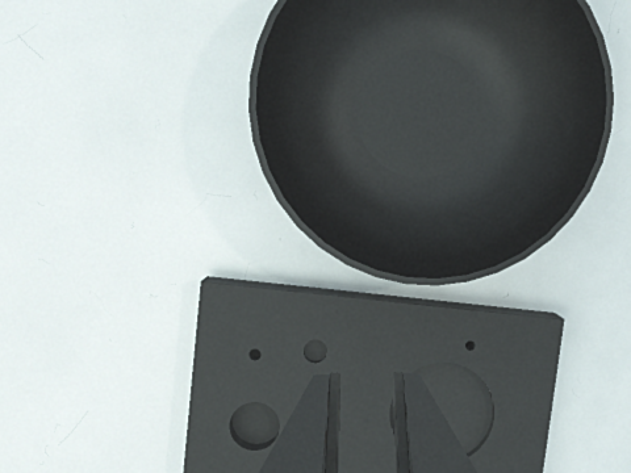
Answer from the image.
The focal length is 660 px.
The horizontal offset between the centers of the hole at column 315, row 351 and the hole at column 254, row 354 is 2.8cm.
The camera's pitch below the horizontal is 84°.
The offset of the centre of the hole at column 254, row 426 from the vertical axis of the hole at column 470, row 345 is 10.9cm.
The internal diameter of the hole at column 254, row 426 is 2.4cm.
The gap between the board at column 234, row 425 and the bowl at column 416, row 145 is 2.5cm.
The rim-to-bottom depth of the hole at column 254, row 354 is 0.6cm.
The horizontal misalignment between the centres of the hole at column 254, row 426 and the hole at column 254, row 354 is 3.5cm.
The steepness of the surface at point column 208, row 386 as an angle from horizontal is 0°.
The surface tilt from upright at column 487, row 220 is 41°.
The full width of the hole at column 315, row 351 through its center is 1.1cm.
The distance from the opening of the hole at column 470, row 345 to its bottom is 0.7cm.
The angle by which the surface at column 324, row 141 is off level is 37°.
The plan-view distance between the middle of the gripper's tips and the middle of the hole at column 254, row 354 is 6.8cm.
